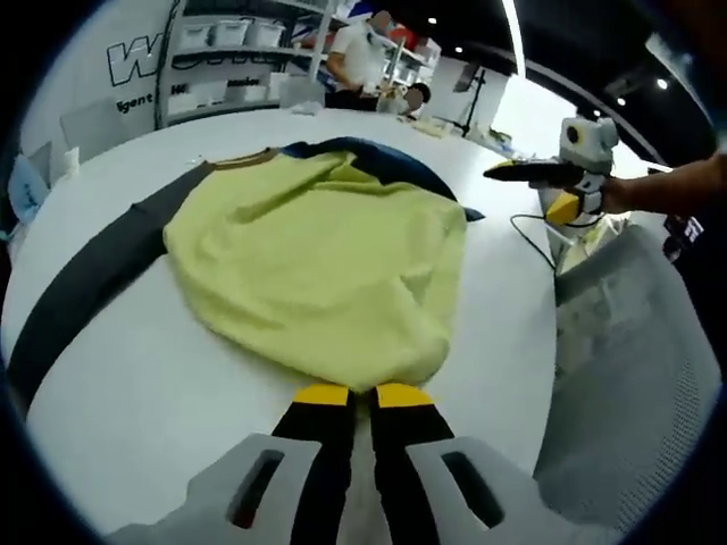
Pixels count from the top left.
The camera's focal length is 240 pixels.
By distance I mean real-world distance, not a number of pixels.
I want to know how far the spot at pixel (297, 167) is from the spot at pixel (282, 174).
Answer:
roughly 0.033 metres
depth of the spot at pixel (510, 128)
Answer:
roughly 3.704 metres
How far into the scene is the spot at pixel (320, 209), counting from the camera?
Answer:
roughly 0.249 metres
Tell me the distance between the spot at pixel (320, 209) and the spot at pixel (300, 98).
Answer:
roughly 2.287 metres
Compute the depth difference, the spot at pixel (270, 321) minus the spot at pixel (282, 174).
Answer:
roughly -0.162 metres
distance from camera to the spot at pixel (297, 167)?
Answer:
roughly 0.320 metres
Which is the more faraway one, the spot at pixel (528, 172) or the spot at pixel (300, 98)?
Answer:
the spot at pixel (300, 98)
